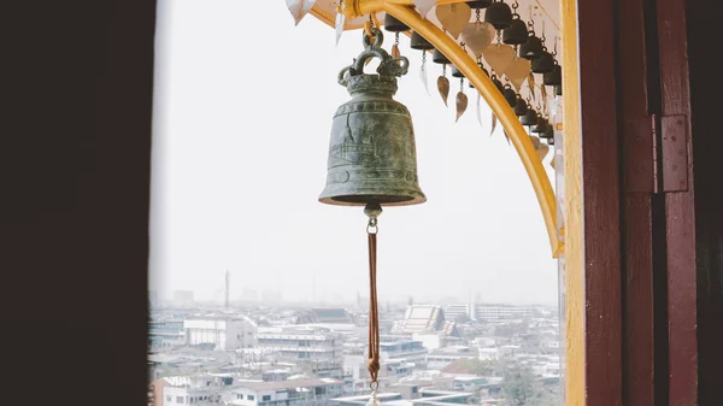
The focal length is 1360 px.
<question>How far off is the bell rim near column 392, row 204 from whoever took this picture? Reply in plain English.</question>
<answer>The bell rim near column 392, row 204 lies at roughly 2.54 m from the camera.</answer>
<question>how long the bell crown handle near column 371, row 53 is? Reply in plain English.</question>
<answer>The longest visible dimension of the bell crown handle near column 371, row 53 is 0.12 m.</answer>
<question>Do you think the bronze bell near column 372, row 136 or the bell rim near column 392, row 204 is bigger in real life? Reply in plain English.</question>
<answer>In actual size, the bigger of the bell rim near column 392, row 204 and the bronze bell near column 372, row 136 is the bronze bell.</answer>
